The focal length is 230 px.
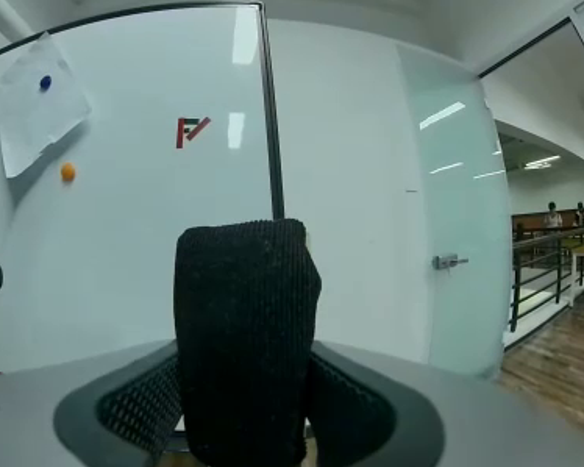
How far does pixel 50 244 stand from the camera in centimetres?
28.4

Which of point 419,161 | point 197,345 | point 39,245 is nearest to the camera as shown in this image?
point 197,345

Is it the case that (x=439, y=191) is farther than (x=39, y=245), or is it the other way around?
(x=439, y=191)

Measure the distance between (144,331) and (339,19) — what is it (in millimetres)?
2052

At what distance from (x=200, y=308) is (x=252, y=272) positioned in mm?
26

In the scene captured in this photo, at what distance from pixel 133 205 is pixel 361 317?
1.214 meters

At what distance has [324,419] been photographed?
0.087m

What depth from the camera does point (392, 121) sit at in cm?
132.7

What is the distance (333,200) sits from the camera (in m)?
1.206

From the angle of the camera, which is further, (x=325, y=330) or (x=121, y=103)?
(x=325, y=330)

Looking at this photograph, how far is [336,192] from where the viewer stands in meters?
1.211

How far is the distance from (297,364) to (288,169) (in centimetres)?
111.7

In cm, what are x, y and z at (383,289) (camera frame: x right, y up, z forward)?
(50.1, -30.4, 127.7)

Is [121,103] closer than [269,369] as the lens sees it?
No

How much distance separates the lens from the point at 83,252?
0.304 m

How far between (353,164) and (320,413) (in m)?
1.274

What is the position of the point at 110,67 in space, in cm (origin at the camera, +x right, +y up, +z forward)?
(-33.9, 32.7, 31.0)

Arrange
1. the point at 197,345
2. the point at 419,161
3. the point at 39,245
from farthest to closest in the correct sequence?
the point at 419,161 > the point at 39,245 > the point at 197,345

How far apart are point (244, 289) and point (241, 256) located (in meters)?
0.013

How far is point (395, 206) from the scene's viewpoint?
130.7cm

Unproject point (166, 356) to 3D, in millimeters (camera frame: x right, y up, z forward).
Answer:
(-52, -54, 86)

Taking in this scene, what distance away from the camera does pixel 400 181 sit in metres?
1.322

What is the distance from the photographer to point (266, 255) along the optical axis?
3.72 inches
